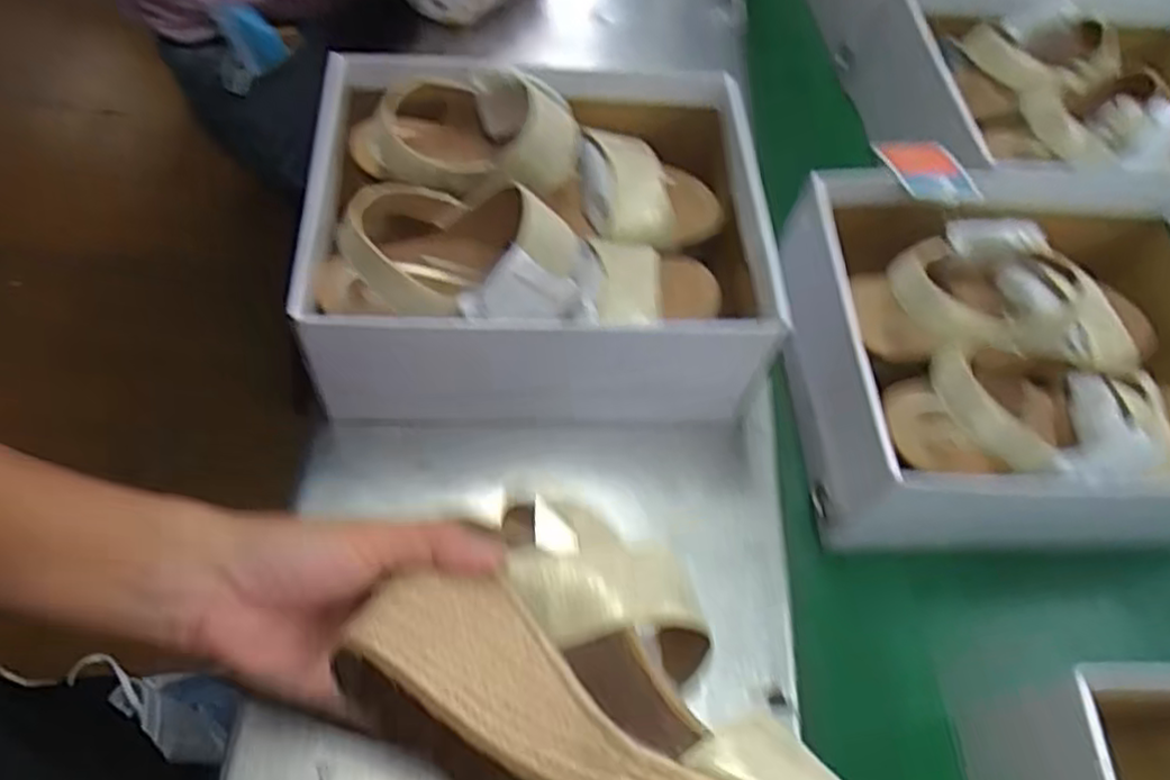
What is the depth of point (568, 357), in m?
0.428
